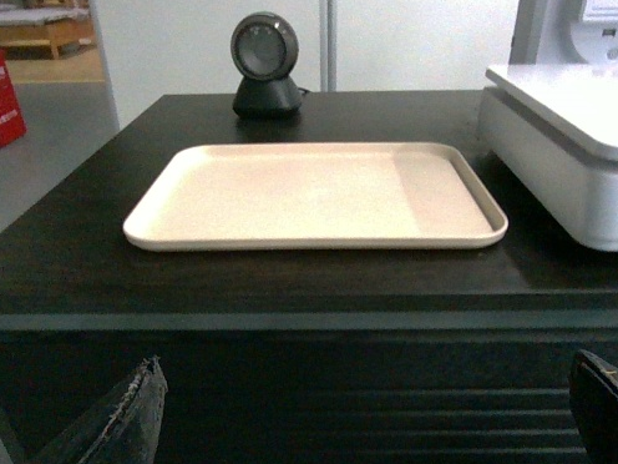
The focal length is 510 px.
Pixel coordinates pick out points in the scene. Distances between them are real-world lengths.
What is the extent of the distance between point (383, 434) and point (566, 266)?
182 millimetres

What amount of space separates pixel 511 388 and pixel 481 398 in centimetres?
2.2

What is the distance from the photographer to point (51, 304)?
349mm

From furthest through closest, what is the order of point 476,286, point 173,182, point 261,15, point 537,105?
1. point 261,15
2. point 173,182
3. point 537,105
4. point 476,286

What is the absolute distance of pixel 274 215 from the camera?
44.3 centimetres

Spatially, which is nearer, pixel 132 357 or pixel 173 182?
pixel 132 357

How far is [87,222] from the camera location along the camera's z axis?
0.44 meters

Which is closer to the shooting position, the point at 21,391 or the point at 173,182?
the point at 21,391

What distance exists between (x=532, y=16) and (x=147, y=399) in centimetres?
69.4

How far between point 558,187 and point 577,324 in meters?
0.10

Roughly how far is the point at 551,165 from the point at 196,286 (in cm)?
28.3

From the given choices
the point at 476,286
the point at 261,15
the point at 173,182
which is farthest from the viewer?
the point at 261,15

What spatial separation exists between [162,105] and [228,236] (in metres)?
0.48

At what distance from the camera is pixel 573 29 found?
1.958 feet

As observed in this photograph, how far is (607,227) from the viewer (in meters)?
0.33

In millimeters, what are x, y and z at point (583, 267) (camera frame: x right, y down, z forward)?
(194, 25, 347)

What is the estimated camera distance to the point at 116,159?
0.59m

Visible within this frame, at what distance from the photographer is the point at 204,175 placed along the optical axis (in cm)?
53.3

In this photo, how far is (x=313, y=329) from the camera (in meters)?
0.35

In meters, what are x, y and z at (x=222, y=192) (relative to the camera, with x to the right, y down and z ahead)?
(-0.084, -0.038, 0.492)

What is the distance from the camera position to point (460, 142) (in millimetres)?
603

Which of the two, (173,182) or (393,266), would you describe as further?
(173,182)

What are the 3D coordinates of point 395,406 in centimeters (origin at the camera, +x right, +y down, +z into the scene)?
(6.4, 12.8, 36.0)
